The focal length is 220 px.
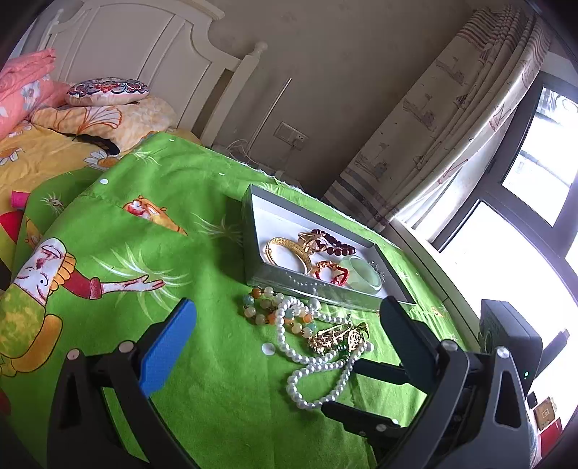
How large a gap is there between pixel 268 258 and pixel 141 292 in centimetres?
14.1

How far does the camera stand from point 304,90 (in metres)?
0.929

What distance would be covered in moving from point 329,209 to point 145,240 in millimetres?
458

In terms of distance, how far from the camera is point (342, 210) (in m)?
0.983

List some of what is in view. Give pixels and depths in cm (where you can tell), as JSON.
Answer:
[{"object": "curtain", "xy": [452, 108], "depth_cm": 66.8}, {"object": "white headboard", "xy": [145, 54]}, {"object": "window", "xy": [524, 198]}, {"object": "tray", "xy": [318, 285], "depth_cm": 21.9}, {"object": "green cartoon-print cloth", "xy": [152, 253], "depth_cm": 16.4}]

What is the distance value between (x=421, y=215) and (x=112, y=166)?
1.068 m

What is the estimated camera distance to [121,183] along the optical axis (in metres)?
0.195

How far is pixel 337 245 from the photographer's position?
1.265 ft

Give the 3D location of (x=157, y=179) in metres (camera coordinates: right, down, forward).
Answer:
(-0.168, -0.076, 0.246)

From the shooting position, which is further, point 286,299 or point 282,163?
point 282,163

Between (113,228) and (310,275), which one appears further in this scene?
(310,275)

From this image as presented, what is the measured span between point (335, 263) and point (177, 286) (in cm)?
22.3

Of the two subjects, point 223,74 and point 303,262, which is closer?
point 303,262

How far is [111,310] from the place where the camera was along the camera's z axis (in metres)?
0.107

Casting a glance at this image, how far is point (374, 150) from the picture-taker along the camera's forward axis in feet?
2.961

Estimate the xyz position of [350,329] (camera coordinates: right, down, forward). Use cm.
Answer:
(7.0, 10.2, 22.7)

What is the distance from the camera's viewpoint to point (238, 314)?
0.568ft

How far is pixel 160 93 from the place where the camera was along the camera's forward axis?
75.6cm
